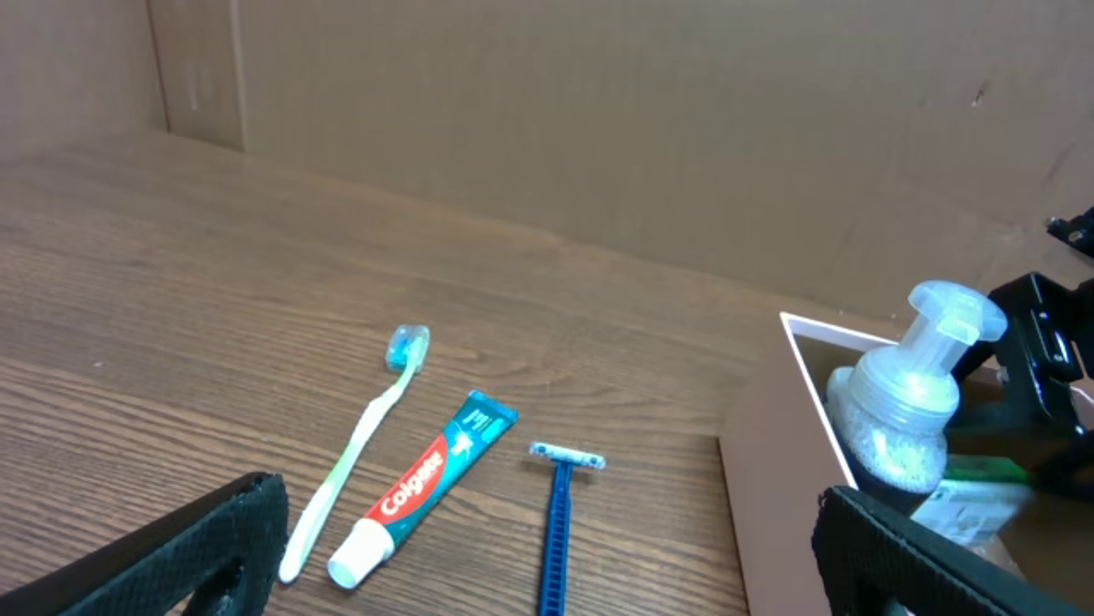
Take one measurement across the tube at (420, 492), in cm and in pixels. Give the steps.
True span ~ 2.2 cm
Edges: (403, 476), (435, 506)
Apparent span = sqrt((435 - 403)**2 + (506 - 476)**2) = 44 px
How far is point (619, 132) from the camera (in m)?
0.556
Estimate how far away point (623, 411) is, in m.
0.385
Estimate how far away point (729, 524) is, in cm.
31.9
